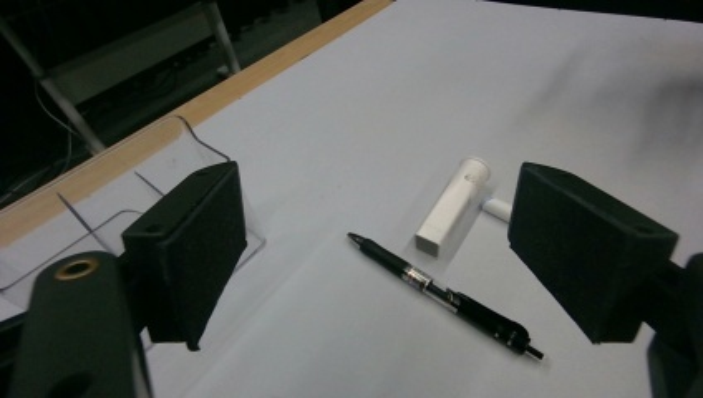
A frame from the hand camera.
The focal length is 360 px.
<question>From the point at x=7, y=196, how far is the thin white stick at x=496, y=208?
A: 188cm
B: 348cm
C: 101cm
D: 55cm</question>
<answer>A</answer>
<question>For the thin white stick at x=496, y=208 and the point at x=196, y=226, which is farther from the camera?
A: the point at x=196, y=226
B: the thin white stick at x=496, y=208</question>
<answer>B</answer>
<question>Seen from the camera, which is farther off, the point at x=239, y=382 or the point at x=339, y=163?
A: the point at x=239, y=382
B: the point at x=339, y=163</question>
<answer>B</answer>
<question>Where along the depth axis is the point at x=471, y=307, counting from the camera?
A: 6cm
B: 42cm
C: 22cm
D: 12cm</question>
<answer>C</answer>
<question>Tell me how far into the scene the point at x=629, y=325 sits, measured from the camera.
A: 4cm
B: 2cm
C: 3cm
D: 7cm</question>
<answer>D</answer>
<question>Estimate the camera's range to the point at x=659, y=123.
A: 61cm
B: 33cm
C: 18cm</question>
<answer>B</answer>
